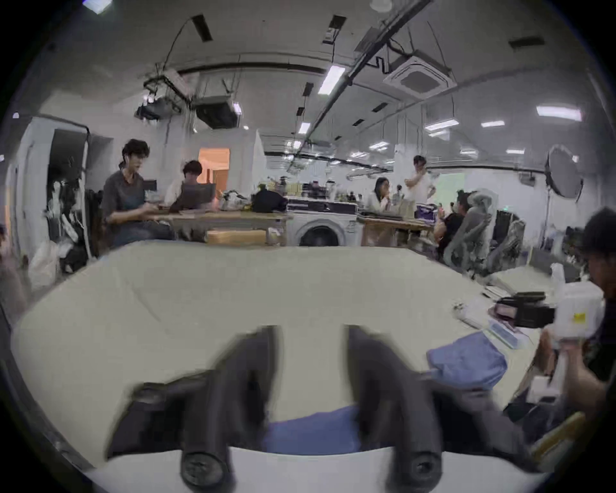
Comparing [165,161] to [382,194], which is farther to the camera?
[165,161]

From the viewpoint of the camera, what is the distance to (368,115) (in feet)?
22.49

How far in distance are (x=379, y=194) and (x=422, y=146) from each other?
5.50 metres

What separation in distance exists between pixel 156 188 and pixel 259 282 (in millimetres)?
5566

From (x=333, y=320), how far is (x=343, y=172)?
9246 mm

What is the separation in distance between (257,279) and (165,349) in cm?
41.0

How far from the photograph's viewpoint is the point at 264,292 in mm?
556

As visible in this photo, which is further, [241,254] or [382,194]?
[382,194]

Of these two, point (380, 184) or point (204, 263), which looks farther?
point (380, 184)

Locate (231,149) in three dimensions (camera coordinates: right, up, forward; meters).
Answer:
(-2.563, 3.260, 5.175)

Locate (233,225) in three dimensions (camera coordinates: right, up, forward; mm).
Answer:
(-508, 146, 1175)

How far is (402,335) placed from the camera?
40.1cm

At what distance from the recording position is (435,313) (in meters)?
0.49

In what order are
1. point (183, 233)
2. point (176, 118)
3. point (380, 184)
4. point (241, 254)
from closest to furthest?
point (241, 254)
point (183, 233)
point (380, 184)
point (176, 118)

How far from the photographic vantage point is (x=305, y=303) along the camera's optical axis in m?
0.53

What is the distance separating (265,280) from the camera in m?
0.65

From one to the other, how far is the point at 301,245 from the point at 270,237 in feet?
0.86

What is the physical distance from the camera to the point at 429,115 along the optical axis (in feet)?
16.15

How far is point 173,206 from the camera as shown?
0.96 m

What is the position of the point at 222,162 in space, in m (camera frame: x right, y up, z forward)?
(-2.865, 2.826, 5.263)

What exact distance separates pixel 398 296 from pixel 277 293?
1.418 ft

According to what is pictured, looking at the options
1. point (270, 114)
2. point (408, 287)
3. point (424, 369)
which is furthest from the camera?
point (270, 114)

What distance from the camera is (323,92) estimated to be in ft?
10.78
